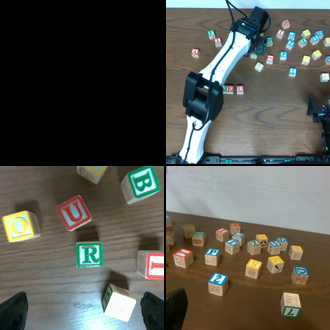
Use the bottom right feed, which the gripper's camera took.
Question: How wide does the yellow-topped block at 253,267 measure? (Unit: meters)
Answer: About 0.035 m.

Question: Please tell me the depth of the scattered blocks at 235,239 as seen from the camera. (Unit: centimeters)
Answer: I'd estimate 42.1 cm.

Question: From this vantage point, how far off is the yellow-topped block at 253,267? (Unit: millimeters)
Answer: Estimated at 333 mm.

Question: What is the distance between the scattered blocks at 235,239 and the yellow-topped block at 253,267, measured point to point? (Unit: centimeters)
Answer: About 12.4 cm, straight-line.

